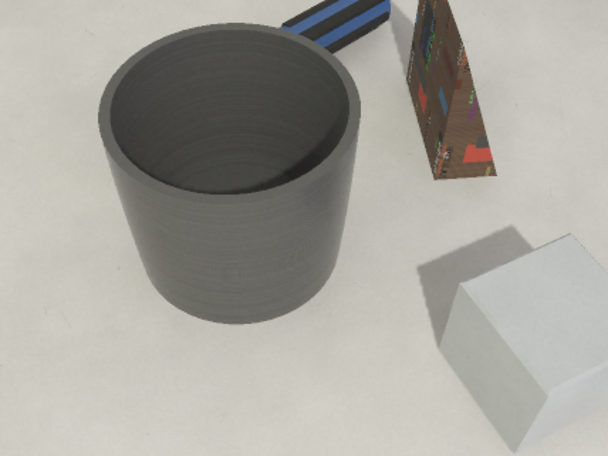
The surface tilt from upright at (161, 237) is 2 deg.
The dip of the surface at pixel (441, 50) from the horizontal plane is 90 deg.
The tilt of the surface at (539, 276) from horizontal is 0 deg.
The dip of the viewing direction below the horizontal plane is 51 deg.
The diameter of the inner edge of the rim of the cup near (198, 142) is 76 mm.
